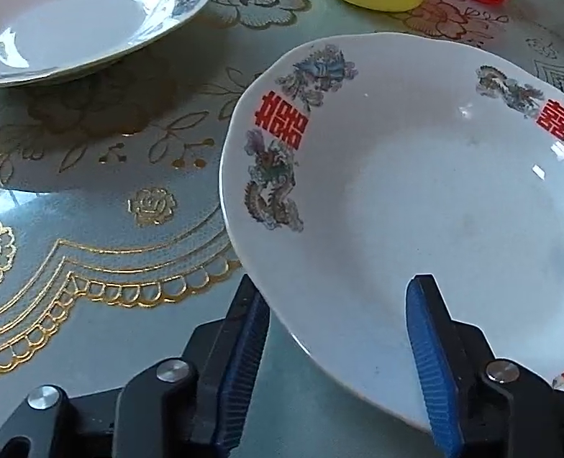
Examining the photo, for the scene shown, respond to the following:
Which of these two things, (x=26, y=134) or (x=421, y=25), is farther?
(x=421, y=25)

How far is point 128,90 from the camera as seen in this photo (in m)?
0.228

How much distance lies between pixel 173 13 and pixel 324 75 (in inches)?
4.18

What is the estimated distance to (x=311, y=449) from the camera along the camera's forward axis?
13.4 centimetres

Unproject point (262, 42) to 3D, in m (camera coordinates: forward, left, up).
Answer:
(0.271, 0.015, 0.121)

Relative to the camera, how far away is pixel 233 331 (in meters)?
0.099

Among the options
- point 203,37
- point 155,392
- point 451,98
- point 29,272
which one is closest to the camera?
point 155,392

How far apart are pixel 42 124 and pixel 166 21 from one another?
0.088 meters

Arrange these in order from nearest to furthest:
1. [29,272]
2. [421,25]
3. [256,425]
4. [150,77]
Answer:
[256,425] → [29,272] → [150,77] → [421,25]

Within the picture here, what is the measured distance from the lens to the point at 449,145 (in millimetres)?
204

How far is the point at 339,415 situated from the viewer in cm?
14.2

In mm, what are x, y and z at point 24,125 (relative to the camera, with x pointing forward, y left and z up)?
(205, 141, 50)

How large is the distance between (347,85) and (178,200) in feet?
0.300

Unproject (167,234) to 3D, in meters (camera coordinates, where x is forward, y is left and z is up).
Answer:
(0.179, 0.047, -0.003)

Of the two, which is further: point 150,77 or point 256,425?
point 150,77

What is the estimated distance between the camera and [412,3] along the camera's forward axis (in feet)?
1.008

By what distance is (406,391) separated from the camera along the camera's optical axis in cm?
10.4

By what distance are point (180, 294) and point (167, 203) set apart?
0.044 meters

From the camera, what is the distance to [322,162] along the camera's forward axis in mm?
174

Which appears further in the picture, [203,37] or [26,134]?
[203,37]

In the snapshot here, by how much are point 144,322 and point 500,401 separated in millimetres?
123

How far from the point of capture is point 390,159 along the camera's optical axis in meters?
0.194

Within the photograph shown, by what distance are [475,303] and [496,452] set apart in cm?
10.4
